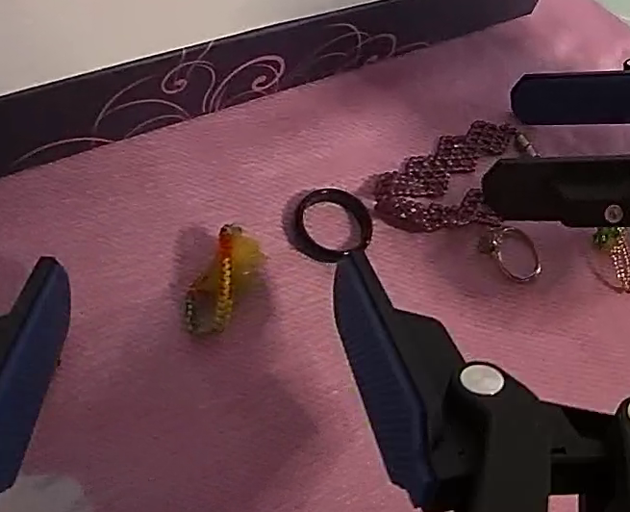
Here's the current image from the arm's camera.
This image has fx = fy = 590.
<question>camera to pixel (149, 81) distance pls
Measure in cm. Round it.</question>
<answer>14 centimetres</answer>
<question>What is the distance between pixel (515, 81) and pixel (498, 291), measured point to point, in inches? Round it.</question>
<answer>4 inches</answer>
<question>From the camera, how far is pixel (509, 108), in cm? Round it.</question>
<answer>21 centimetres</answer>
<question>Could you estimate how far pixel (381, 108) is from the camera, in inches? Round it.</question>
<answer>8 inches</answer>
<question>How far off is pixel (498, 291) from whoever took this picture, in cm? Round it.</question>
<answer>17 centimetres</answer>
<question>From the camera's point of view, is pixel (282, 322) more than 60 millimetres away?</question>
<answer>yes</answer>
